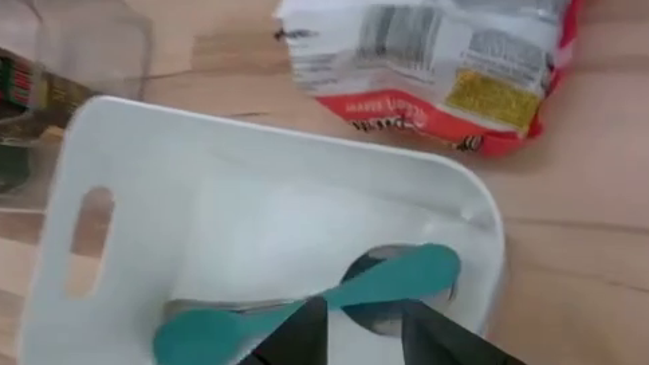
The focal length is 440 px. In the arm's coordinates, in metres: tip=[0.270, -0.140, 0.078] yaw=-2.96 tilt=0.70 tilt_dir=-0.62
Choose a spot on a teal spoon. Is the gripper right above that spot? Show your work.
Teal spoon: at (385, 281)
Going straight down, the gripper lands at: (458, 309)
Error right in the image ≈ -0.022 m
Error up in the image ≈ 0.011 m
Image right, in the arm's axes = (cos(yaw), sin(yaw)) = (cos(-2.96), sin(-2.96)) = (-0.984, -0.181)
Image up, in the arm's axes = (-sin(yaw), cos(yaw)) = (0.181, -0.984)
Move = error right · image right + error up · image up = -0.022 · (-0.984, -0.181) + 0.011 · (0.181, -0.984) = (0.024, -0.007) m
New position = tip + move = (0.270, -0.140) + (0.024, -0.007) = (0.294, -0.147) m
Distance to move = √(0.024² + (-0.007)²) = 0.025 m
Lined up (within 0.02 m)? 0.025 ≥ 0.02, so no
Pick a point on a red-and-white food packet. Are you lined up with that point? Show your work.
Red-and-white food packet: at (435, 61)
Going straight down, the gripper lands at: (458, 309)
Error right in the image ≈ 0.006 m (measured parallel to the ground, though from here the point appears left of the landing spot)
Error up in the image ≈ 0.088 m
Image right, in the arm's axes = (cos(yaw), sin(yaw)) = (cos(-2.96), sin(-2.96)) = (-0.984, -0.181)
Image up, in the arm's axes = (-sin(yaw), cos(yaw)) = (0.181, -0.984)
Move = error right · image right + error up · image up = 0.006 · (-0.984, -0.181) + 0.088 · (0.181, -0.984) = (0.010, -0.088) m
New position = tip + move = (0.270, -0.140) + (0.010, -0.088) = (0.280, -0.228) m
Distance to move = √(0.010² + (-0.088)²) = 0.089 m
Lined up (within 0.02 m)? 0.089 ≥ 0.02, so no
